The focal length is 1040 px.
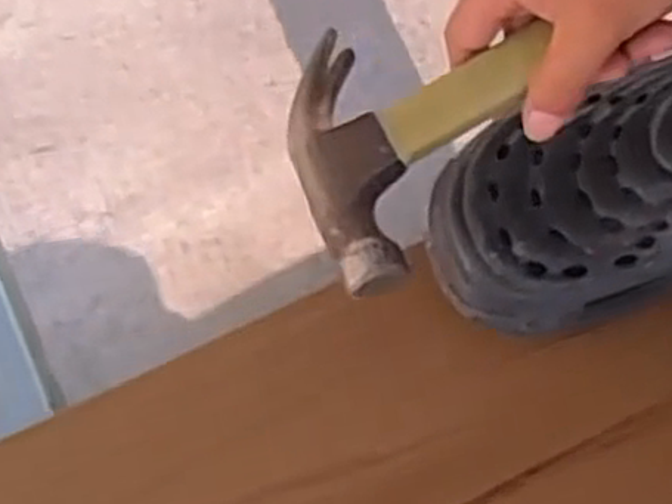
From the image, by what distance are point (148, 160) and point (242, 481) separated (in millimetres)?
288

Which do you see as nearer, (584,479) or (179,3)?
(584,479)

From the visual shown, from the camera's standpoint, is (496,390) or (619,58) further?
(496,390)

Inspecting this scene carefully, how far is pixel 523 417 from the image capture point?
553mm

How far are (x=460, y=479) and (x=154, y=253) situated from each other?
29.9 cm

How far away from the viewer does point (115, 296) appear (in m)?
0.736

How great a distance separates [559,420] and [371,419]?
102 millimetres

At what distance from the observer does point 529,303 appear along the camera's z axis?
0.526 metres

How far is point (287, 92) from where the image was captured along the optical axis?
76.9cm

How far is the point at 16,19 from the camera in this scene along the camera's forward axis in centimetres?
78.5

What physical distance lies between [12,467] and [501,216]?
0.285 m

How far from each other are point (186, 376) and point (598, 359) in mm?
224

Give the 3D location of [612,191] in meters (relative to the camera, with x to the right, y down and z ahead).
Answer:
(0.138, -0.030, 0.506)

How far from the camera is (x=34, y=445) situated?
55.8 centimetres

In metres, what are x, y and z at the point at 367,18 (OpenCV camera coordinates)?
(0.024, -0.173, 0.775)

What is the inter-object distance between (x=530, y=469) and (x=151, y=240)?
33.2 cm

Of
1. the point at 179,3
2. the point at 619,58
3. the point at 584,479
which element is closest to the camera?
the point at 619,58

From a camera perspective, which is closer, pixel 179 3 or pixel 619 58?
pixel 619 58

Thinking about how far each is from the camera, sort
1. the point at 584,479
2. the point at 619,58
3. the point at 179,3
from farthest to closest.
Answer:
1. the point at 179,3
2. the point at 584,479
3. the point at 619,58

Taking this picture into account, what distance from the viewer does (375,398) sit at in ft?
1.848

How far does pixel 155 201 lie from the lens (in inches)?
29.62

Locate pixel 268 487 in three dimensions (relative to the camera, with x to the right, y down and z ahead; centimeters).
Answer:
(-3.5, 12.5, 55.5)

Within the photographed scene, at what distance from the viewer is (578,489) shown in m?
0.544
